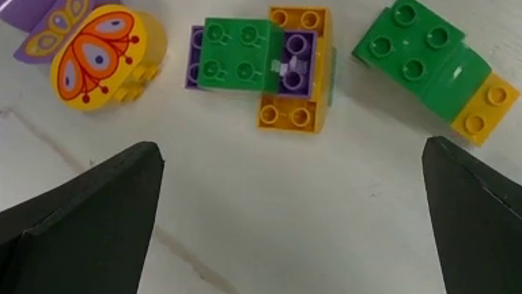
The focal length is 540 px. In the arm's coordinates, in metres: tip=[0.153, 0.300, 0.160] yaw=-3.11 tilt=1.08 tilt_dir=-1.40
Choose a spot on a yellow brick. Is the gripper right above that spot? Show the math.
Yellow brick: pixel (495, 97)
Going straight down, the gripper lands at: (366, 164)
Error right in the picture ≈ 0.063 m
Error up in the picture ≈ 0.028 m
Picture right, in the arm's axes = (cos(yaw), sin(yaw)) = (cos(-3.11), sin(-3.11)) = (-1.000, -0.032)
Picture up, in the arm's axes = (-sin(yaw), cos(yaw)) = (0.032, -1.000)
Move = error right * picture right + error up * picture up = 0.063 * (-1.000, -0.032) + 0.028 * (0.032, -1.000) = (-0.062, -0.030) m
New position = tip + move = (0.153, 0.300) + (-0.062, -0.030) = (0.091, 0.270) m
Distance to move = sqrt((-0.062)^2 + (-0.030)^2) = 0.069 m
Lined up (within 0.02 m)? 0.069 >= 0.02, so no
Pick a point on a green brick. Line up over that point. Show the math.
Green brick: pixel (242, 49)
Going straight down, the gripper lands at: (366, 164)
Error right in the picture ≈ -0.042 m
Error up in the picture ≈ 0.048 m
Picture right, in the arm's axes = (cos(yaw), sin(yaw)) = (cos(-3.11), sin(-3.11)) = (-1.000, -0.032)
Picture up, in the arm's axes = (-sin(yaw), cos(yaw)) = (0.032, -1.000)
Move = error right * picture right + error up * picture up = -0.042 * (-1.000, -0.032) + 0.048 * (0.032, -1.000) = (0.044, -0.047) m
New position = tip + move = (0.153, 0.300) + (0.044, -0.047) = (0.197, 0.253) m
Distance to move = sqrt(0.044^2 + (-0.047)^2) = 0.064 m
Lined up before moving (within 0.02 m)? 0.064 >= 0.02, so no
